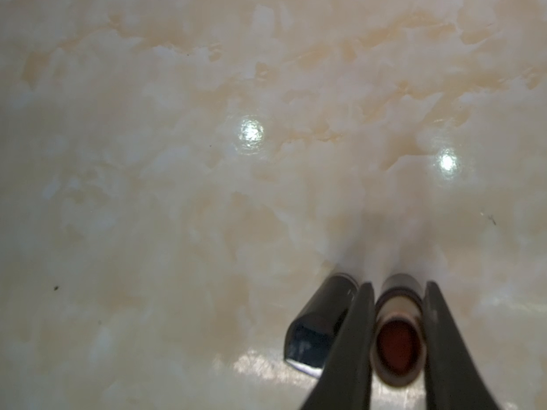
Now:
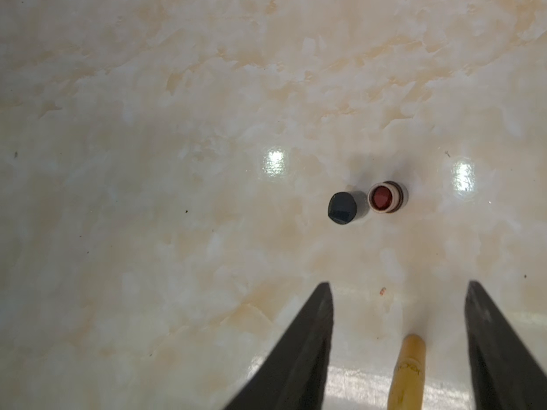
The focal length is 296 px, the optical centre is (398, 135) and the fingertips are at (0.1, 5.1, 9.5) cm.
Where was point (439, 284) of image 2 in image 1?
out of view
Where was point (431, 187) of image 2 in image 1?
[464, 274]
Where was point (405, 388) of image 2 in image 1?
out of view
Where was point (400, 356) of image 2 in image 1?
out of view
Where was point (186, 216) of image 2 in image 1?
[55, 295]
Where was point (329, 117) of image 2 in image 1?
[295, 144]
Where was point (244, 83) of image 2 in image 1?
[154, 78]
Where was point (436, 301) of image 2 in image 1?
out of view
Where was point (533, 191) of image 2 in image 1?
out of view
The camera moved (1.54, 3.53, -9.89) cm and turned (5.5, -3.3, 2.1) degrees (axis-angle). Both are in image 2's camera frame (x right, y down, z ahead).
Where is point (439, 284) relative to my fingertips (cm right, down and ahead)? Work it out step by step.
In image 1: out of view, so can't triangulate
Depth by eye: about 21.8 cm
Right of the camera: about 3.0 cm
Down from the camera: about 10.3 cm
From the fingertips = (right, down, depth) - fingertips = (3.0, 10.3, 21.8) - (0.1, 5.1, 9.5) = (2.9, 5.2, 12.3) cm
Between the fingers? no
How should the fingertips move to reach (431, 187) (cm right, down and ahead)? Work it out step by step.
In image 1: (464, 274)
Lens distortion: small
Without the rotation = (464, 274) rotated by (-5.5, 3.3, -2.1) degrees = (492, 310)
Shift in y = 310 - 187 = 123 px
Pixels from centre = 310 - 135 = 175 px
Depth = (focal length * move down - pixels from centre * move ahead) / shift = (296 * 3.53 - 175 * (-9.89)) / 123 = (1044.88 - (-1730.75)) / 123 = 2775.63 / 123 = 22.6 cm
Right of the camera: about 2.5 cm
Down from the camera: about 3.7 cm
From the fingertips = (right, down, depth) - fingertips = (2.5, 3.7, 22.6) - (0.1, 5.1, 9.5) = (2.4, -1.4, 13.1) cm
Between the fingers? no
